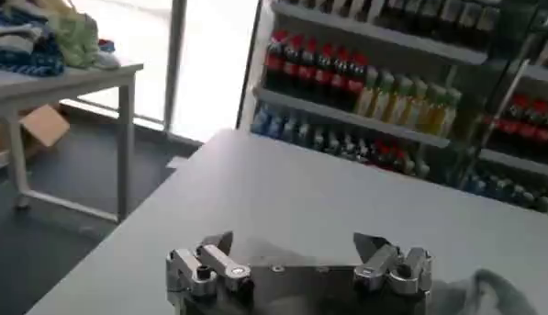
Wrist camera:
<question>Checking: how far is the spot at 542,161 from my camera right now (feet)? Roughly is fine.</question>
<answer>4 ft</answer>
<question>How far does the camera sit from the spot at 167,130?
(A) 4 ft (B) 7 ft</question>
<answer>B</answer>
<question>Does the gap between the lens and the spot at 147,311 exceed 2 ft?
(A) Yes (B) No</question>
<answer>B</answer>
